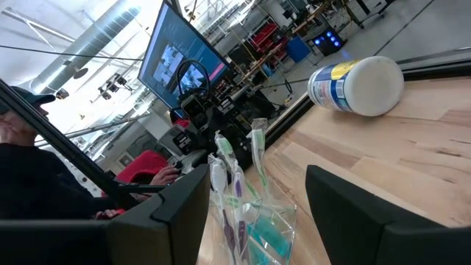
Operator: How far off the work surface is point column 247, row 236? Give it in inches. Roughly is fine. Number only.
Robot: 3
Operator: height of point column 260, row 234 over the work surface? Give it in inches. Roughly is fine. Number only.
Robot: 2
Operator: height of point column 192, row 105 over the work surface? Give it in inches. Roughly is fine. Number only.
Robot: 10
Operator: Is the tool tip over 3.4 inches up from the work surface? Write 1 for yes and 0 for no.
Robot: 1.
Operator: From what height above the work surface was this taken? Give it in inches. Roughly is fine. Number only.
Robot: 10
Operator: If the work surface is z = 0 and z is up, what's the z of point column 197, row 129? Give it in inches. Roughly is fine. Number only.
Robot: 8
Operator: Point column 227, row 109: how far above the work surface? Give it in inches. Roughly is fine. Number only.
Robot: 7
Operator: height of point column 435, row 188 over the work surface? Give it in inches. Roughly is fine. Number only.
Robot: 0
